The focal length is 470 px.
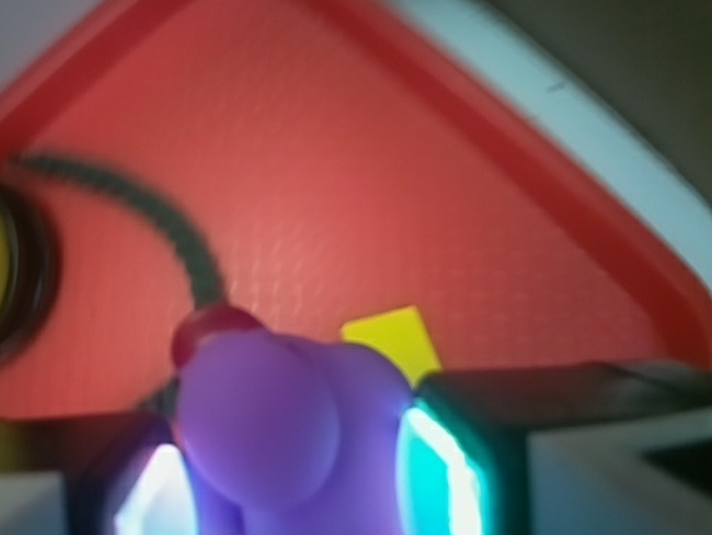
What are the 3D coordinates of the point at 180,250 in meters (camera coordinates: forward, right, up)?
(0.181, -0.069, 0.007)

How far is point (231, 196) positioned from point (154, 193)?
3.2cm

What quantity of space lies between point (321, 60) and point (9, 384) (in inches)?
7.45

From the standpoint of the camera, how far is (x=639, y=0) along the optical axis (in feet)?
0.571

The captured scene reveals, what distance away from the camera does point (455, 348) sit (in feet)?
0.618

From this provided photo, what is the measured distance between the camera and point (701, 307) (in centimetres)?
18.8

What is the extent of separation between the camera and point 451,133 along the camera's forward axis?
204 mm

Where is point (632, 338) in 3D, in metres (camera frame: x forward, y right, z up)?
(0.197, 0.111, -0.029)

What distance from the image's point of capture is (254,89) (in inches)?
7.90

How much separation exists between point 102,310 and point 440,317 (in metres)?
0.135

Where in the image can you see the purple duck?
[281, 462]

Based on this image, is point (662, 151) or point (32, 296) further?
point (662, 151)

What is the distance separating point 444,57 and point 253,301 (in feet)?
0.406

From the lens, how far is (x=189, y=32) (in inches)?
8.00

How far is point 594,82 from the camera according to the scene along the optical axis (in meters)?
0.215

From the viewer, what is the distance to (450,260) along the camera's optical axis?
7.66 inches
